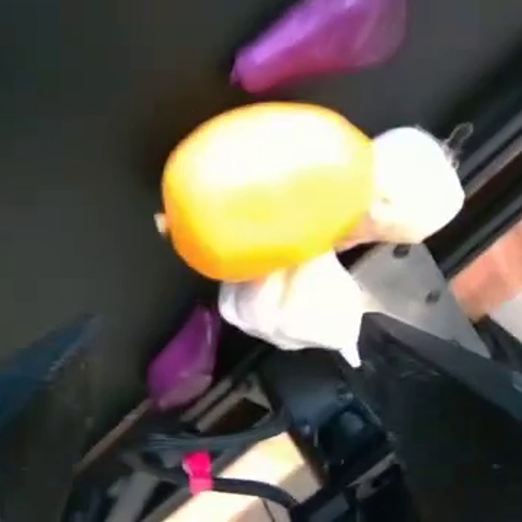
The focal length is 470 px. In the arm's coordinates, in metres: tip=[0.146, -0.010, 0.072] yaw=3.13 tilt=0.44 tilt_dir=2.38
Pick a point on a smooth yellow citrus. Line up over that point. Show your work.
Smooth yellow citrus: at (266, 189)
Spot straight below the gripper: (173, 217)
Offset right in the picture ≈ 0.027 m
Offset up in the picture ≈ 0.010 m
Picture right, in the arm's axes = (cos(yaw), sin(yaw)) = (cos(3.13), sin(3.13)) = (-1.000, 0.012)
Picture up, in the arm's axes = (-sin(yaw), cos(yaw)) = (-0.012, -1.000)
Move = offset right · picture right + offset up · picture up = 0.027 · (-1.000, 0.012) + 0.010 · (-0.012, -1.000) = (-0.027, -0.010) m
Target = tip + move = (0.146, -0.010) + (-0.027, -0.010) = (0.119, -0.020) m
Length of the move = √((-0.027)² + (-0.010)²) = 0.029 m
Lined up to begin with (within 0.02 m)? 0.029 ≥ 0.02, so no
